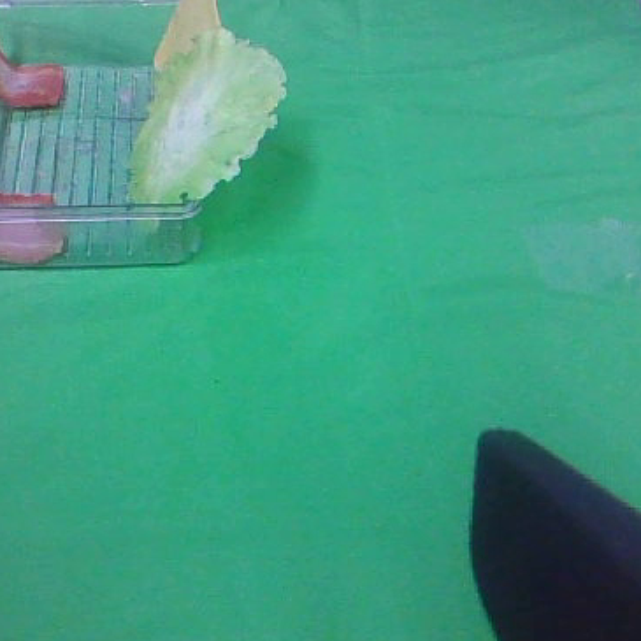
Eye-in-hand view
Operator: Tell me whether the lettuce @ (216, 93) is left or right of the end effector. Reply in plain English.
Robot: For alignment with the lettuce @ (216, 93), the direction of travel is right.
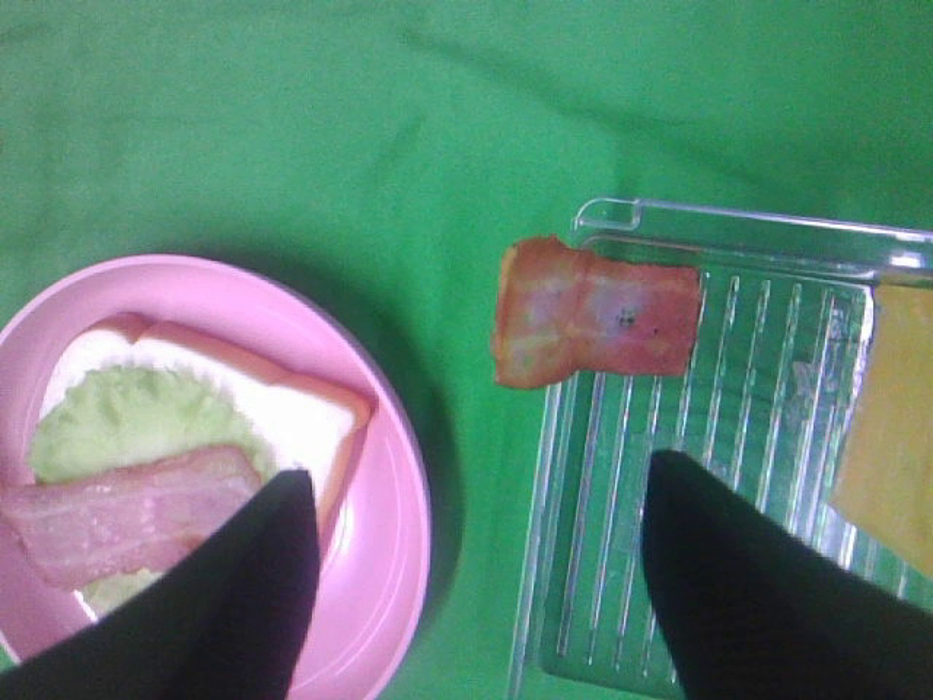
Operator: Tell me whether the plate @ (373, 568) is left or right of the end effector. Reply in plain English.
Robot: For alignment with the plate @ (373, 568), the direction of travel is left.
